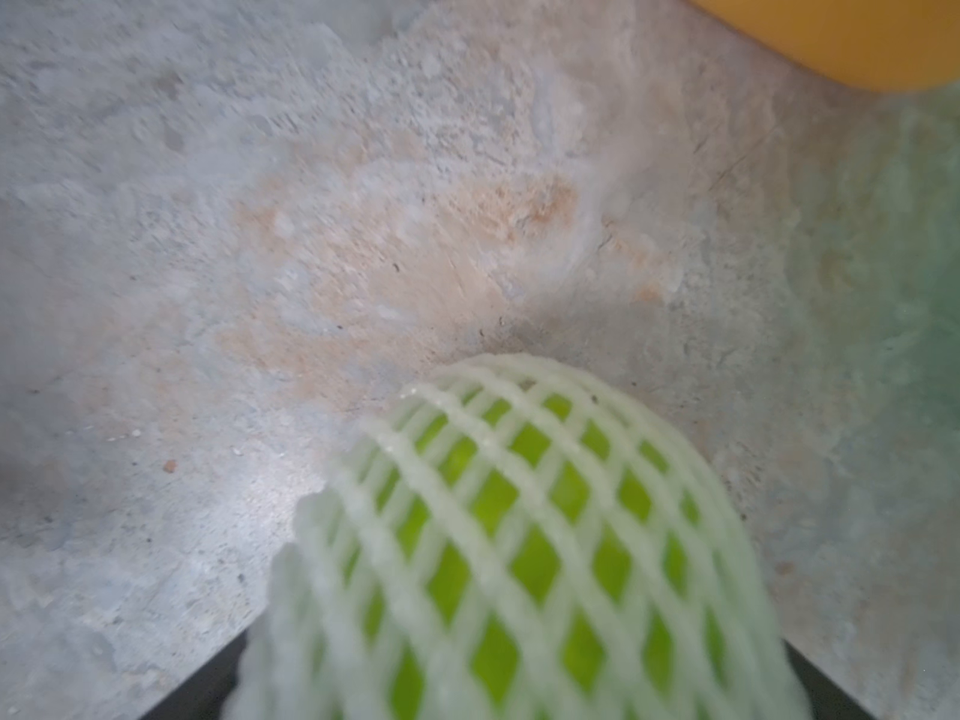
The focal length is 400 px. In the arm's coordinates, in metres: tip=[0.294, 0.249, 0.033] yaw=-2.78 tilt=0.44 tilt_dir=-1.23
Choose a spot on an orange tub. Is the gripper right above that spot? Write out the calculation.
Orange tub: at (874, 43)
Where the gripper would land: (508, 565)
Error right in the image ~ 0.077 m
Error up in the image ~ 0.119 m
Image right, in the arm's axes = (cos(yaw), sin(yaw)) = (cos(-2.78), sin(-2.78)) = (-0.935, -0.354)
Image up, in the arm's axes = (-sin(yaw), cos(yaw)) = (0.354, -0.935)
Move = error right * image right + error up * image up = 0.077 * (-0.935, -0.354) + 0.119 * (0.354, -0.935) = (-0.030, -0.139) m
Target = tip + move = (0.294, 0.249) + (-0.030, -0.139) = (0.264, 0.110) m
Distance to move = sqrt((-0.030)**2 + (-0.139)**2) = 0.142 m
Lined up (within 0.02 m)? 0.142 >= 0.02, so no
